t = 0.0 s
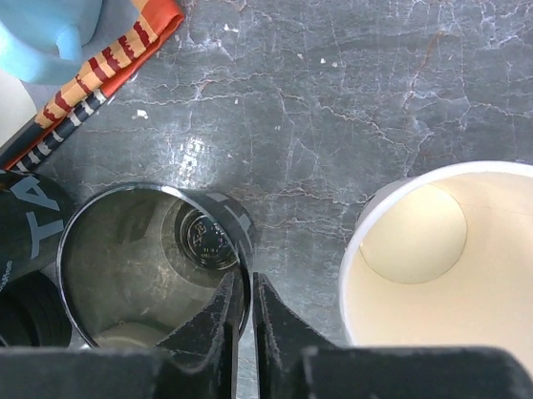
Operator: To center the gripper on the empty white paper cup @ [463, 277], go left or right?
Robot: From what I can see, right.
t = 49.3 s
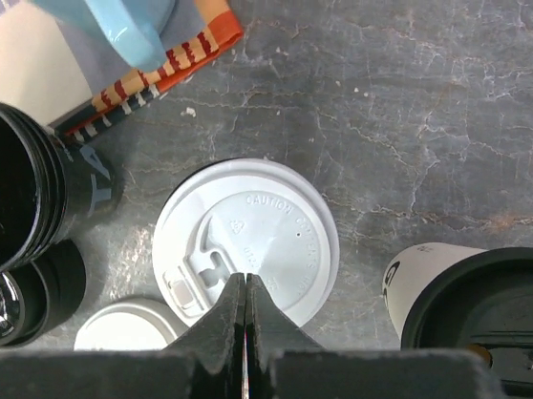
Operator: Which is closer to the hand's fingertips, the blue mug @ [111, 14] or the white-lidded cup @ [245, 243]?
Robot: It would be the white-lidded cup.
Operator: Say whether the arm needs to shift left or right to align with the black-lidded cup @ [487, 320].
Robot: My answer: right.
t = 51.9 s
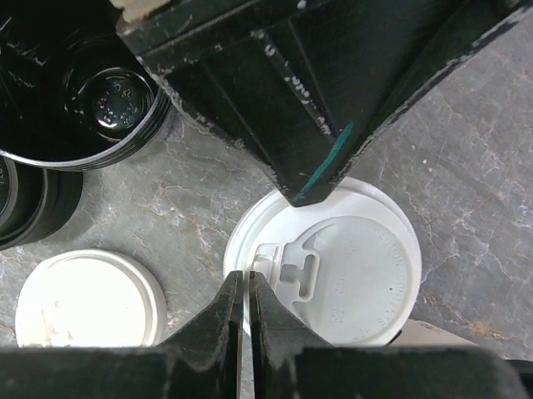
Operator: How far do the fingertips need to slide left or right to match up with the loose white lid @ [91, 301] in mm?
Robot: Best guess: 98 mm left.
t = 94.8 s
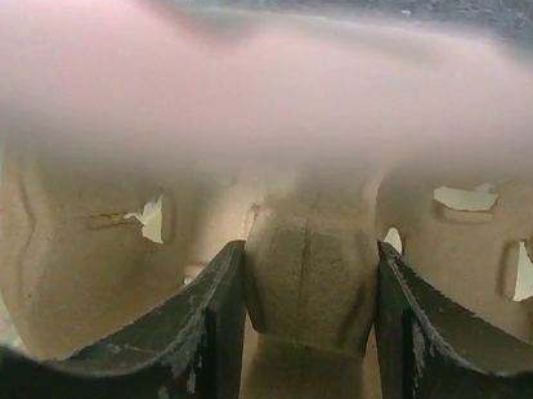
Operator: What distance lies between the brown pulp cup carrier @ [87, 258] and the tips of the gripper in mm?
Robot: approx 83 mm
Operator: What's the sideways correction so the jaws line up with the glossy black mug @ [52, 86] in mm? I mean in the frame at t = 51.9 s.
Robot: About 105 mm left, I think.
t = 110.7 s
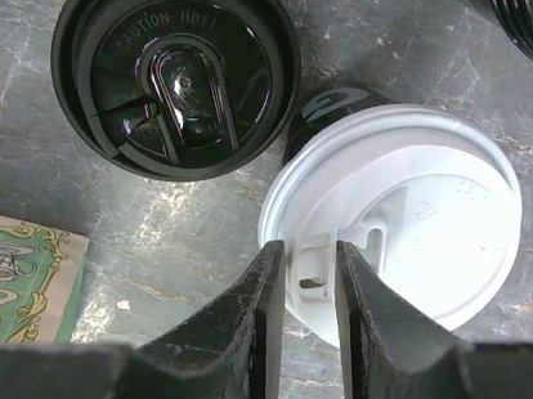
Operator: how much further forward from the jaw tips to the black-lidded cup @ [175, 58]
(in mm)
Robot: That'd be 63 mm.
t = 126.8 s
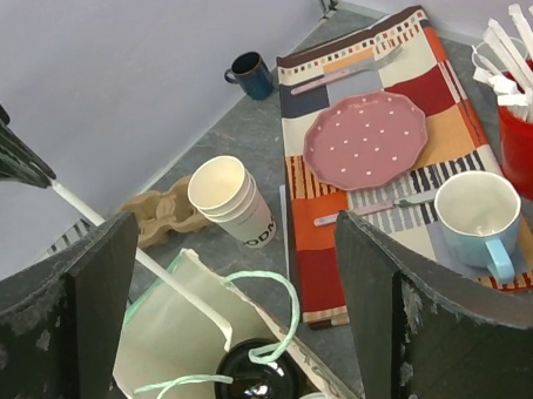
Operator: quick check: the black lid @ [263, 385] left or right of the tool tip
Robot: It's right for the black lid @ [263, 385].
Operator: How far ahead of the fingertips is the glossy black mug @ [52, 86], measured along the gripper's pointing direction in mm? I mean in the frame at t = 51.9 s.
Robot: Around 110 mm to go.
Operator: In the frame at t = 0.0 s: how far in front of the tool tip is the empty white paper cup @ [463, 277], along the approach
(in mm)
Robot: 30 mm in the pointing direction.
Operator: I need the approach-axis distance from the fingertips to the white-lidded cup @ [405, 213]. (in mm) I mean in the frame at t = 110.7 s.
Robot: Approximately 12 mm.
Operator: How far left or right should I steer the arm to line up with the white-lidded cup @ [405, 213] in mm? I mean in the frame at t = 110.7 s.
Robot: I'd say 29 mm right.
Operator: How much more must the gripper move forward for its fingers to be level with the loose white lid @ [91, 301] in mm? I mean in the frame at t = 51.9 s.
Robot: 37 mm ahead.
